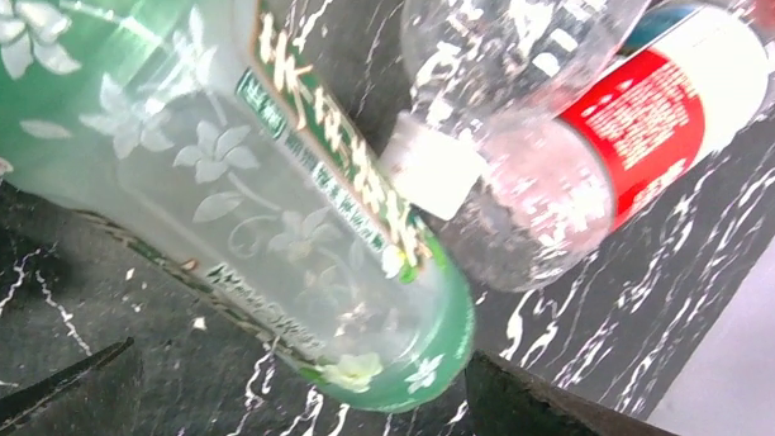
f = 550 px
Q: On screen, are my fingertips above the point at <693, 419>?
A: Yes.
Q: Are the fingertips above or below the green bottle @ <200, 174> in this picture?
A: Below.
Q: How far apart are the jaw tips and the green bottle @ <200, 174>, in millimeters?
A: Approx. 66 mm.
